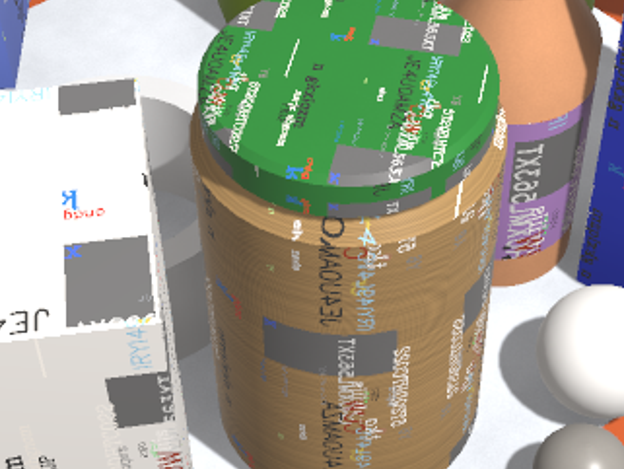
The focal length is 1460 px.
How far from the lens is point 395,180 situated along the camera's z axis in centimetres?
35.2

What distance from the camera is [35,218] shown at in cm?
27.4

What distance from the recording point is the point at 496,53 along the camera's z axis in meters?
0.445

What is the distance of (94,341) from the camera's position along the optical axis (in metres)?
0.259
